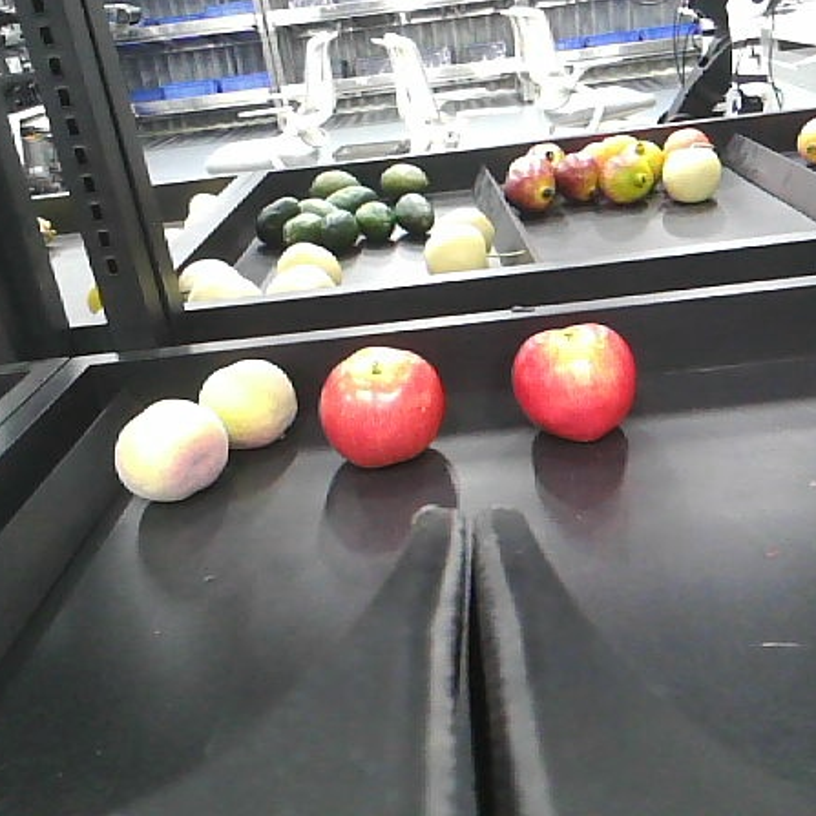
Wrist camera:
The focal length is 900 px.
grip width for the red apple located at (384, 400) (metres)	0.10
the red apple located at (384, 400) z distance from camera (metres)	0.69
